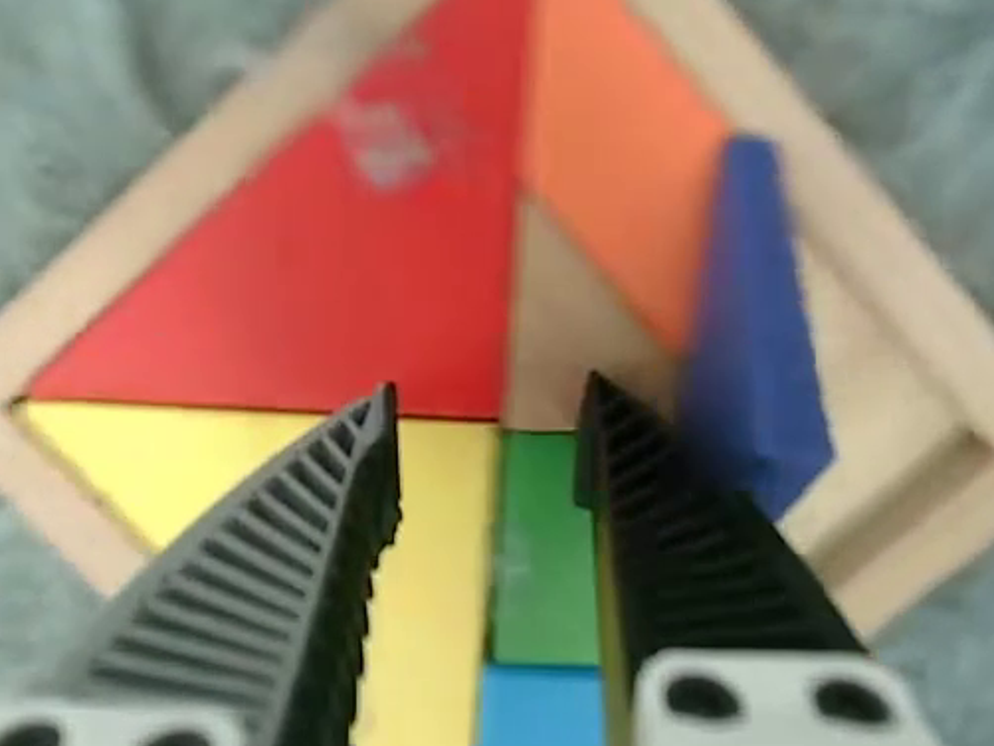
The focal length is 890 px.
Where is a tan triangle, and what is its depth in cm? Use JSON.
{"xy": [575, 329], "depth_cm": 12.7}
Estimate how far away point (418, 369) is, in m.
0.128
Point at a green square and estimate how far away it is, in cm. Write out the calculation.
Location: (545, 566)
Opposite edges: (545, 434), (545, 665)
Span in the image = 665 − 434 = 231 px
Real span ≈ 3.5 cm
Distance from the camera = focal length × real span / span in the image = 890 × 3.5 / 231 = 13.5 cm
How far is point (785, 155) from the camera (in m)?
0.122
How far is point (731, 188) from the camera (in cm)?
11.6
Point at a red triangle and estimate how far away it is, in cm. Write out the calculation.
Location: (351, 270)
Opposite edges: (275, 154), (502, 399)
Span in the image = √((502 − 275)² + (399 − 154)²) = 334 px
Real span ≈ 4.7 cm
Distance from the camera = focal length × real span / span in the image = 890 × 4.7 / 334 = 12.5 cm
